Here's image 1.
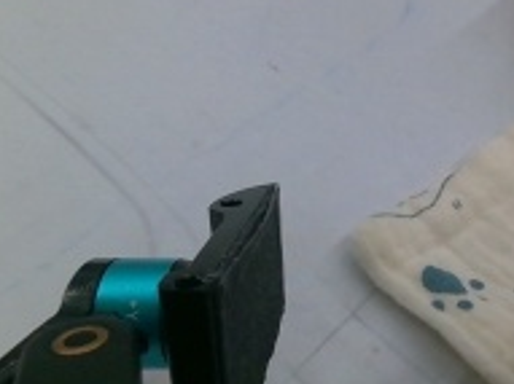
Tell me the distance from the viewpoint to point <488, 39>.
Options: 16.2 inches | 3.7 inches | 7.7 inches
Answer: 7.7 inches
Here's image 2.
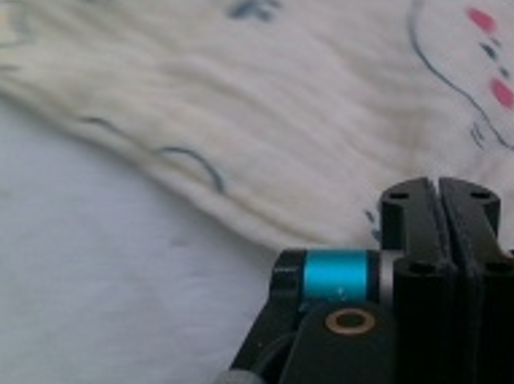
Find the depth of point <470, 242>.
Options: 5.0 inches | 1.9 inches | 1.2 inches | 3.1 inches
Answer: 3.1 inches
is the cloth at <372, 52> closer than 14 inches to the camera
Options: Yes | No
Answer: Yes
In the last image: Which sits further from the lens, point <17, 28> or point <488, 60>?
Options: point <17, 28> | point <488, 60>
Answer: point <17, 28>
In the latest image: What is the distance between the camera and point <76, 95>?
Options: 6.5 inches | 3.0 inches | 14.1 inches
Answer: 6.5 inches
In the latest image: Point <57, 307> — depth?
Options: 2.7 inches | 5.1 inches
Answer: 5.1 inches
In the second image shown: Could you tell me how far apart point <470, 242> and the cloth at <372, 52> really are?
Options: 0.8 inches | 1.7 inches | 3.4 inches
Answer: 3.4 inches
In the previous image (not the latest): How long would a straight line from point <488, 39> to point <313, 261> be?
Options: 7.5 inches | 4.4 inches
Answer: 4.4 inches
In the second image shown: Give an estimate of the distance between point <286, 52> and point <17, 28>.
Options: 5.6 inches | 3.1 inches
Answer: 3.1 inches
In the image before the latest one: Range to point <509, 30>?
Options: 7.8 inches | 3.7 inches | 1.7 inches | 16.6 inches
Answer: 7.8 inches
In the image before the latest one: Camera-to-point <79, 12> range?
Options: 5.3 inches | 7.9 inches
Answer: 7.9 inches
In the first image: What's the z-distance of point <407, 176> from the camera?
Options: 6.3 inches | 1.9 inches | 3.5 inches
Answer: 6.3 inches
